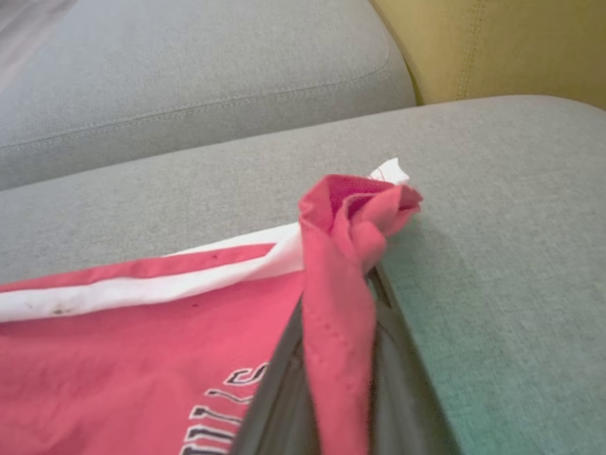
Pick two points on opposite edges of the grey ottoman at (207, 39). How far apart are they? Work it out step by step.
Actual size ≈ 47.9 cm
Edges: (16, 79), (371, 6)
Size in pixels = √((371 − 16)² + (79 − 6)²) = 362 px
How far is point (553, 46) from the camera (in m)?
0.35
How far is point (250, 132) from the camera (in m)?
0.40
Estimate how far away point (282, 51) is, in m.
0.41
